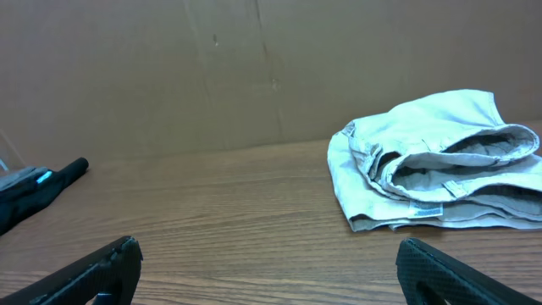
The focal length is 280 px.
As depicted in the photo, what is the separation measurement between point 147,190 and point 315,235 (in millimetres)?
374

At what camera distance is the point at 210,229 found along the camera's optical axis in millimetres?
412

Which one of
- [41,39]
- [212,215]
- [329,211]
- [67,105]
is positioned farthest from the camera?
[67,105]

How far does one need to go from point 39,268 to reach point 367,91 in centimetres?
64.6

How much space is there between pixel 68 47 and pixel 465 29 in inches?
32.84

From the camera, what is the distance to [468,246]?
0.300m

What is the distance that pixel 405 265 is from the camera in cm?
9.0

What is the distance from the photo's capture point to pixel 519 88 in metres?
0.527

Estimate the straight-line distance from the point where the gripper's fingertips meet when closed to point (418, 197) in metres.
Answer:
0.299

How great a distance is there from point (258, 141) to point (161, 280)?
0.391m

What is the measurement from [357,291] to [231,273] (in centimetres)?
14.5

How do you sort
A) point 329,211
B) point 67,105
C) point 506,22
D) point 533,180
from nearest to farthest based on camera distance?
point 533,180 < point 329,211 < point 506,22 < point 67,105

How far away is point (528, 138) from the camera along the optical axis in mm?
341

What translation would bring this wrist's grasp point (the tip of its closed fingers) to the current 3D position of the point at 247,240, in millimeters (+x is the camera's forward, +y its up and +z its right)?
(282, -87, -28)

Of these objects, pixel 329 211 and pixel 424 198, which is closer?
pixel 424 198

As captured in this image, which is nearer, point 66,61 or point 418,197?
point 418,197

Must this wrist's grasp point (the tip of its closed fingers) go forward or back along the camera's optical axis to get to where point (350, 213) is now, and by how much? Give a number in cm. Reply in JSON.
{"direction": "forward", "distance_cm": 24.9}

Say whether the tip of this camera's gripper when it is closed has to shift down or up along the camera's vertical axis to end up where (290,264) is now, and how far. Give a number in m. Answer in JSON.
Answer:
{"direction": "down", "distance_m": 0.100}

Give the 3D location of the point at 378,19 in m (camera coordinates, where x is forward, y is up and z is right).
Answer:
(0.511, 0.248, 0.207)

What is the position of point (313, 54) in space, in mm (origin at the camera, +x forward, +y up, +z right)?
(558, 196, 92)

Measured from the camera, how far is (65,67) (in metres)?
0.653

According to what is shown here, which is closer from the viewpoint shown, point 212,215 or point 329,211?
point 329,211

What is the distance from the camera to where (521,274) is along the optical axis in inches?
10.35

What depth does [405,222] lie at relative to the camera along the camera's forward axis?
33.1 centimetres

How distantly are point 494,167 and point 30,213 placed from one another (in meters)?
0.808

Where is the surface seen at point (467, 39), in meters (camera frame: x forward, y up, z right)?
(0.504, 0.208, 0.370)

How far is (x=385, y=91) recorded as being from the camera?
1.866 ft
